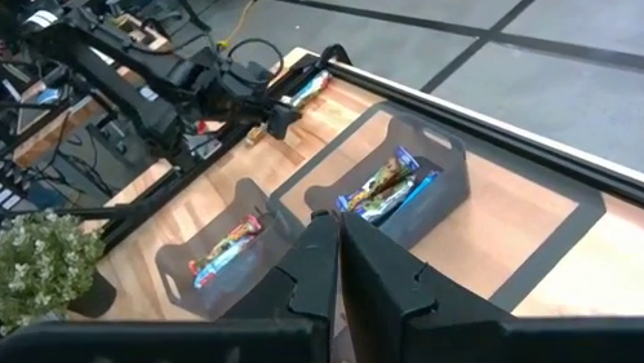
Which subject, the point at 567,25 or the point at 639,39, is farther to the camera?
the point at 567,25

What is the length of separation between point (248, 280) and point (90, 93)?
1392 millimetres

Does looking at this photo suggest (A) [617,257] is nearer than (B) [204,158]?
Yes

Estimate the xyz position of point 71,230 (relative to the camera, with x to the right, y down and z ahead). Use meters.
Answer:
(-0.412, 0.080, 0.678)

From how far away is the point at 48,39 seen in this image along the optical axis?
2.223 ft

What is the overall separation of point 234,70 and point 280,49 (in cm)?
272.8

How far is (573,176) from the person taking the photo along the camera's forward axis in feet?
1.695

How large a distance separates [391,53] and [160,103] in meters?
1.931

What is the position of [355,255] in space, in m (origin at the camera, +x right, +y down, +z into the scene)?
(0.007, 0.015, 0.087)

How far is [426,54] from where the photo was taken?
7.636 feet

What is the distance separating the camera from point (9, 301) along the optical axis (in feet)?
2.002

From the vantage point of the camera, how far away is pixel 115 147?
9.295 feet

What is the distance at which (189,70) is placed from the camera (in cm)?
70.2

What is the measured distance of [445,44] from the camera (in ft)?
7.580

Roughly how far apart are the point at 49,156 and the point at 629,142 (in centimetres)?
214.1

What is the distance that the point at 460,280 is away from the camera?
50.2 centimetres

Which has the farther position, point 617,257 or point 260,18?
point 260,18

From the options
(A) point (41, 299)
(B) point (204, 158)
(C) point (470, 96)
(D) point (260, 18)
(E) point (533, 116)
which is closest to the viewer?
(A) point (41, 299)

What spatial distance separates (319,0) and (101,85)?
3.123 m

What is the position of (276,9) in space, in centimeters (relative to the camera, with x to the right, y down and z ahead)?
(-42.7, -162.1, 388.6)

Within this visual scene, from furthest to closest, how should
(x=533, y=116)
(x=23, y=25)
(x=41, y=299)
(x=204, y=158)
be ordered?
(x=533, y=116) → (x=204, y=158) → (x=23, y=25) → (x=41, y=299)

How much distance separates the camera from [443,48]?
7.510 ft

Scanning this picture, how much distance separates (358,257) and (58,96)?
2.057 m
